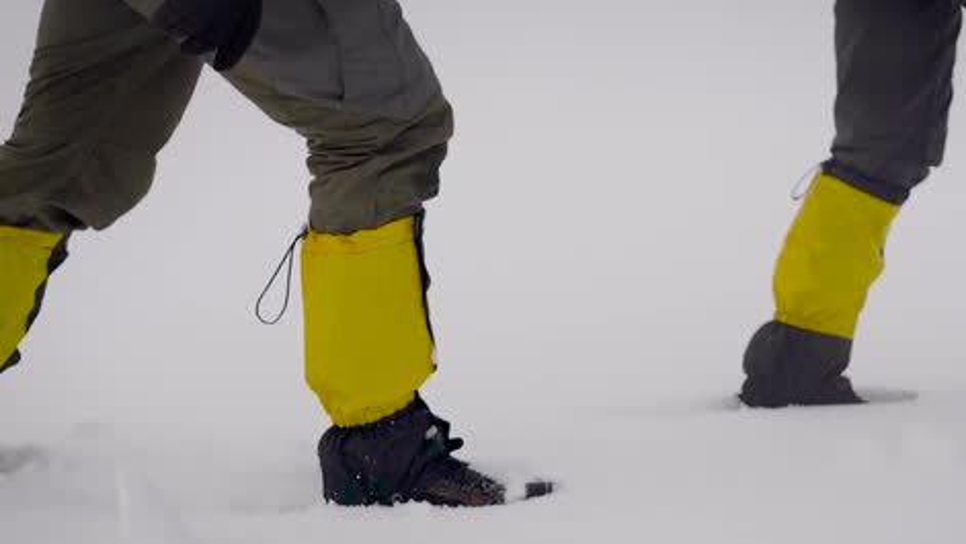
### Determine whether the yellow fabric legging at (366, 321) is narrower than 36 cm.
Yep

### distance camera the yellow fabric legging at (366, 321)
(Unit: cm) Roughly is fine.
206 cm

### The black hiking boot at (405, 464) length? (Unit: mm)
308 mm

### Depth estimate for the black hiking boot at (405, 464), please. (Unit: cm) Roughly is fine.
211 cm

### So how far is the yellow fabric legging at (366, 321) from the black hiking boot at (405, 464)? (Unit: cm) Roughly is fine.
20 cm

